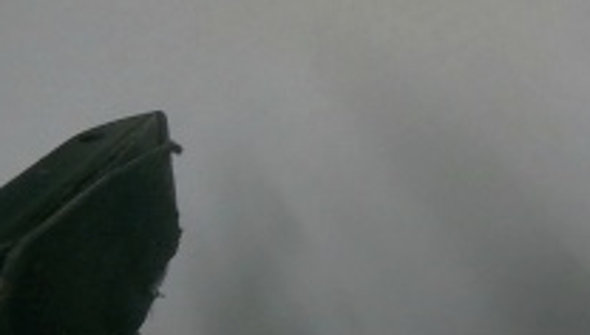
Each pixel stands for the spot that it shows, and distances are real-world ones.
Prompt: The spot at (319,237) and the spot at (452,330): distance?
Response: 33 mm

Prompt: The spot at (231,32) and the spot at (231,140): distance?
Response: 34 mm

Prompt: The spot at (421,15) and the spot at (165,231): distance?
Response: 99 mm

